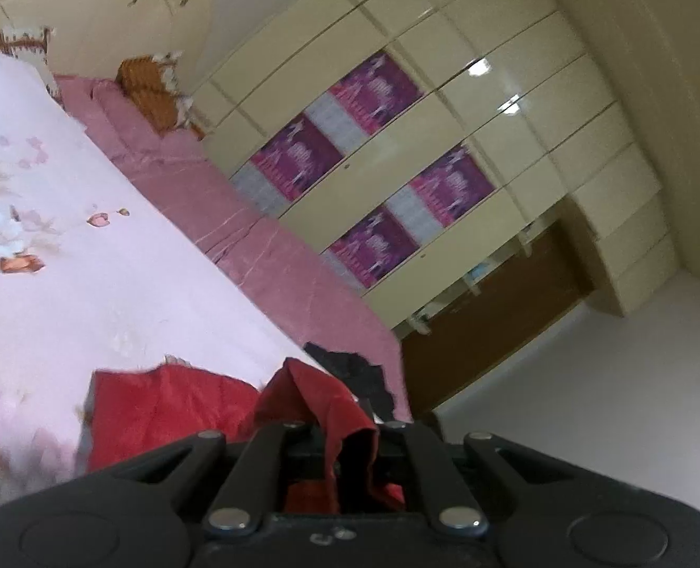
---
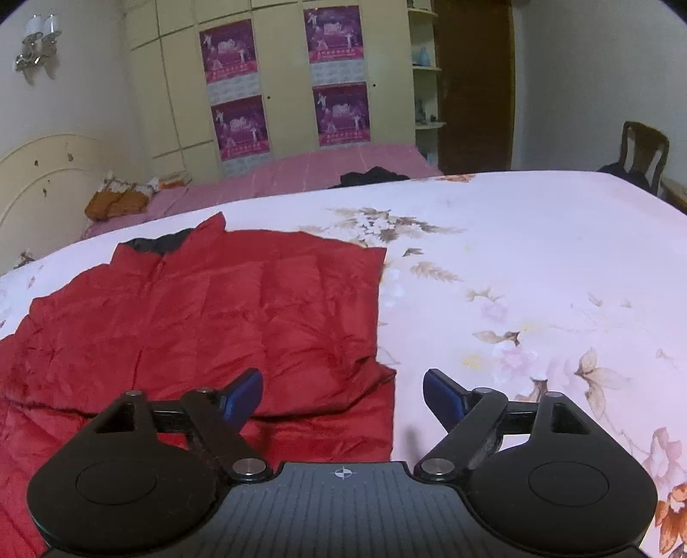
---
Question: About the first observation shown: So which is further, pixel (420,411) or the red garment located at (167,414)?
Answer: pixel (420,411)

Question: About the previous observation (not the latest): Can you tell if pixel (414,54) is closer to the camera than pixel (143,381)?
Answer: no

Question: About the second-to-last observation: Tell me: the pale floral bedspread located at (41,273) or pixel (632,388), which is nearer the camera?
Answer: the pale floral bedspread located at (41,273)

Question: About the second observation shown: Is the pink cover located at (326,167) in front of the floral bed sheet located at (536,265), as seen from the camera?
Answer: no

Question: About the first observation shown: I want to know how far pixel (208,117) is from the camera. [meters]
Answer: 2.13 m

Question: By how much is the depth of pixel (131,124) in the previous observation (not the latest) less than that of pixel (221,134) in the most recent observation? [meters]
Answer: 0.83 m

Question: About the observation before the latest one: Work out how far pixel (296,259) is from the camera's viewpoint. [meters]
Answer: 1.71 m

